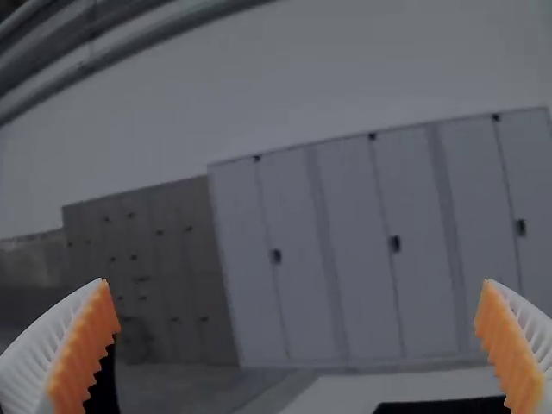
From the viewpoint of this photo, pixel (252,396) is 3.107 m away.
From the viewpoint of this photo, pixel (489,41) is 3.319 m away.
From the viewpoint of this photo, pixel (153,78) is 4.309 m away.
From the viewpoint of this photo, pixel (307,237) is 3.711 m away.
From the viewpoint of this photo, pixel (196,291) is 4.103 m away.
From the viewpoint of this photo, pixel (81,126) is 4.678 m away.
